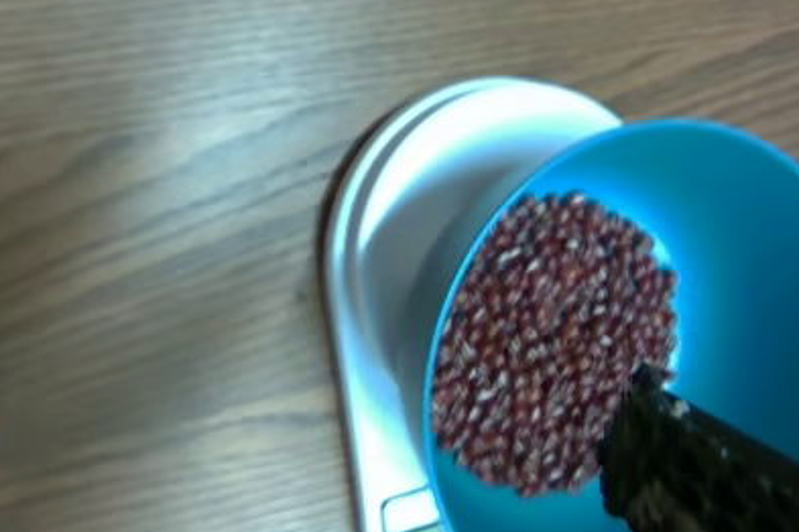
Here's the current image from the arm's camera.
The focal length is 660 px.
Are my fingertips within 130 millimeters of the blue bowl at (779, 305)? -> no
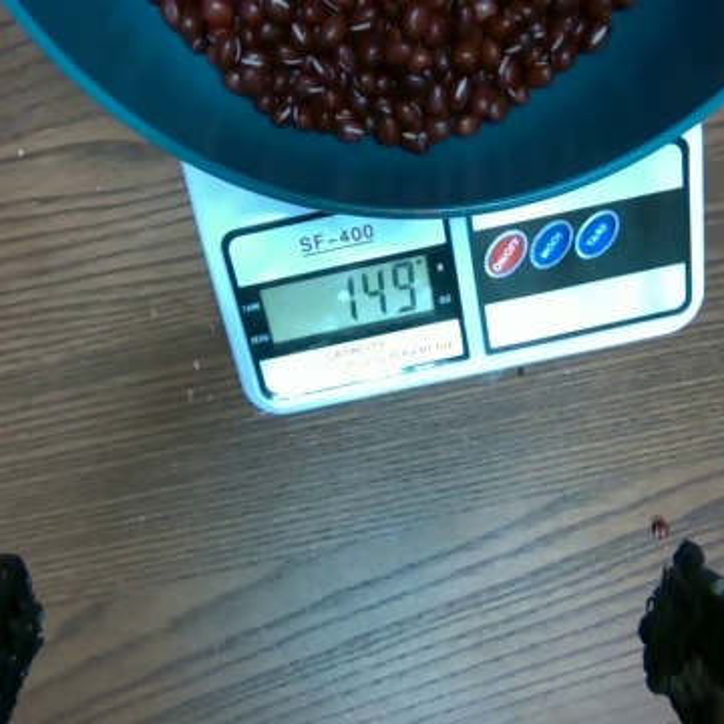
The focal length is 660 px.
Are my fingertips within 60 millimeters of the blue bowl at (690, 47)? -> no
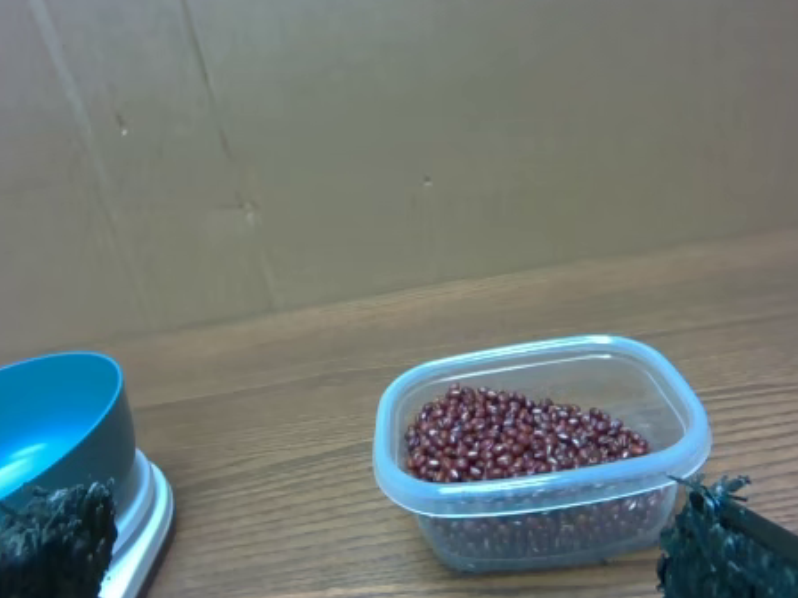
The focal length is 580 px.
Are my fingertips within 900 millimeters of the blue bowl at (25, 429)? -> yes
